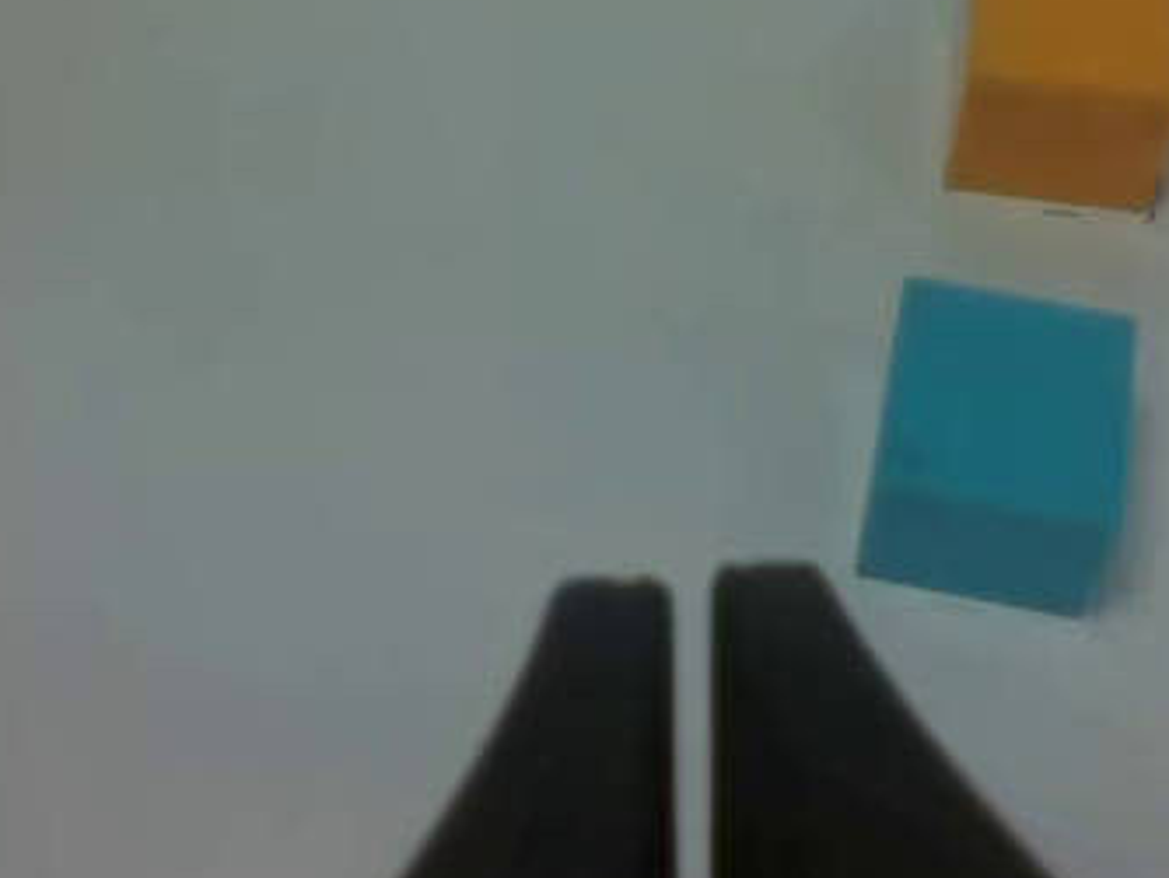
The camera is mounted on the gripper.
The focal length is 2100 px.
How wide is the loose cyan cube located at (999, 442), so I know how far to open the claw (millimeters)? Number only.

41

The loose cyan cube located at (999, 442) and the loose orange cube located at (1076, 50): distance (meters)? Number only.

0.08

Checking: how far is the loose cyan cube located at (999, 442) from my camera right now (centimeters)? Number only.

35

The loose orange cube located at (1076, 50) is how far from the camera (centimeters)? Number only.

40

